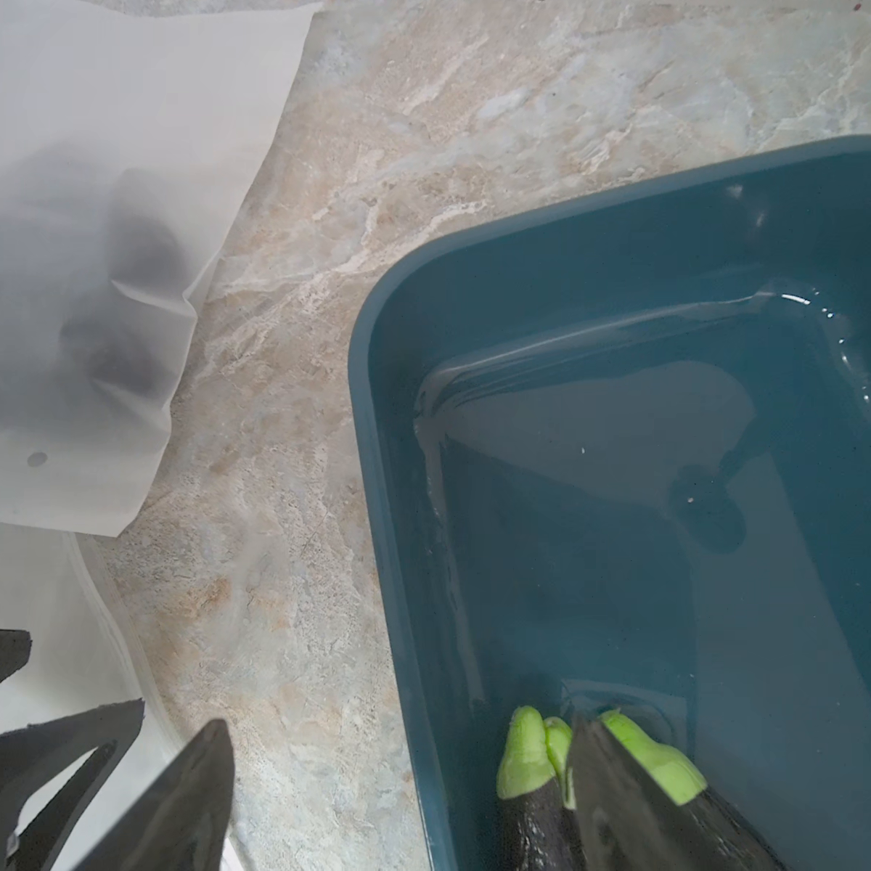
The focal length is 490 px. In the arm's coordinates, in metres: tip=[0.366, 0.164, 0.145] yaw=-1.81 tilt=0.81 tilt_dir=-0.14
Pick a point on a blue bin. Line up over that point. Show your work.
Blue bin: pixel (738, 401)
Where the gripper would land: (423, 706)
Offset right in the image ≈ 0.148 m
Offset up in the image ≈ 0.119 m
Image right, in the arm's axes = (cos(yaw), sin(yaw)) = (cos(-1.81), sin(-1.81)) = (-0.237, -0.972)
Image up, in the arm's axes = (-sin(yaw), cos(yaw)) = (0.972, -0.237)
Move = offset right · image right + offset up · image up = 0.148 · (-0.237, -0.972) + 0.119 · (0.972, -0.237) = (0.081, -0.172) m
New position = tip + move = (0.366, 0.164) + (0.081, -0.172) = (0.447, -0.008) m
Length of the move = √(0.081² + (-0.172)²) = 0.190 m
Lined up already (within 0.02 m)? 0.190 ≥ 0.02, so no
